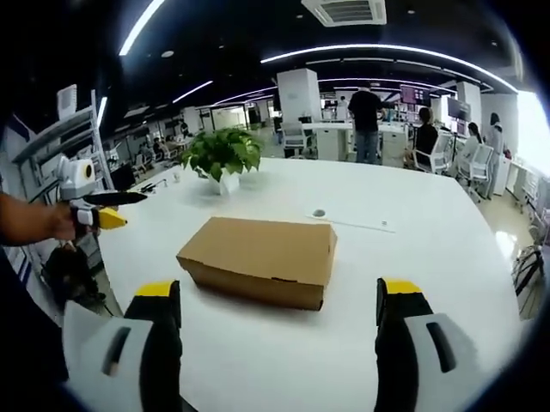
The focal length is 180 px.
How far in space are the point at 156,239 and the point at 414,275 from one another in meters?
0.78

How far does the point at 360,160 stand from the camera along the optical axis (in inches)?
102.01

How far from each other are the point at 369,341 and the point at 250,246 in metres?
0.28

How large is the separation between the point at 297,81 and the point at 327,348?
19.496ft

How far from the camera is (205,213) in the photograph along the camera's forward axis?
67.5cm

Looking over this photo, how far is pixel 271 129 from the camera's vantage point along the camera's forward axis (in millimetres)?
5537

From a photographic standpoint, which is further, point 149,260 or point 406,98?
point 406,98

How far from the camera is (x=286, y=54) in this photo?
3191 millimetres

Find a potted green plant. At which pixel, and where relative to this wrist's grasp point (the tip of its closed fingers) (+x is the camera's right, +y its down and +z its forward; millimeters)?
(223, 155), offset (-223, -246, 566)

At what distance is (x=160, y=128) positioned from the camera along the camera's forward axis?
522.6 centimetres

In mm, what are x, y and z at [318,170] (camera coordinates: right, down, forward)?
(227, -173, 933)

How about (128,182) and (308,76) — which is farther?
(308,76)

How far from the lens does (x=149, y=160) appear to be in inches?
191.53

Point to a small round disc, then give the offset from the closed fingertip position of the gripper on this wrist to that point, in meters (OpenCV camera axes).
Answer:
[318,213], offset (0.127, -0.022, 0.446)

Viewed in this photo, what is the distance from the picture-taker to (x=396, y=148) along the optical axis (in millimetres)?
2381

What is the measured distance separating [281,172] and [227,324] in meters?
0.81

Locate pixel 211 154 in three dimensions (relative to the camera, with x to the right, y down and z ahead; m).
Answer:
(-0.255, -0.192, 0.677)

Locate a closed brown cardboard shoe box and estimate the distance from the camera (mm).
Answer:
[258,259], 303 mm

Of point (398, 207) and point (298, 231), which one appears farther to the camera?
point (398, 207)

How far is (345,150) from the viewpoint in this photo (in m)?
3.20

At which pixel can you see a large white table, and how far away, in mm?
[405,257], 339 mm
